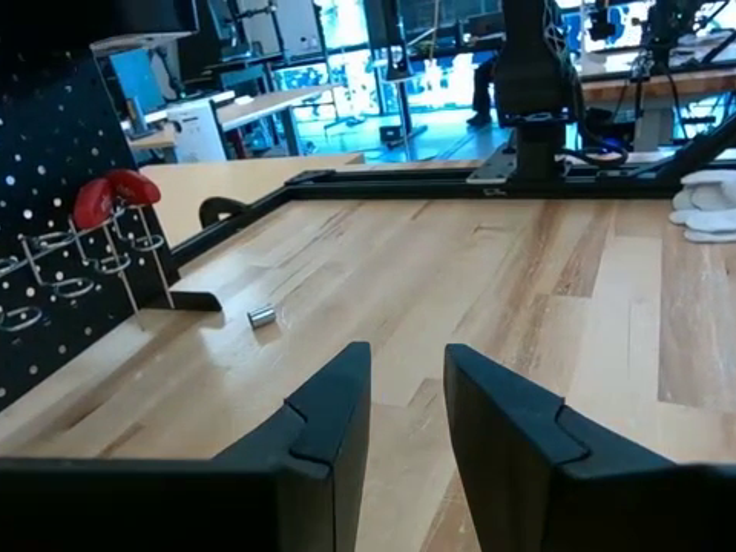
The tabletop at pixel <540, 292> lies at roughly 16.0 inches from the camera.
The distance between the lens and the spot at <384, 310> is 16.7 inches.
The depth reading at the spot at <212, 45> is 159.6 inches.
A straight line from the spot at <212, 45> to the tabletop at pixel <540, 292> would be 171.4 inches long.
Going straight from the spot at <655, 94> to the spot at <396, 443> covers 80.9 inches.
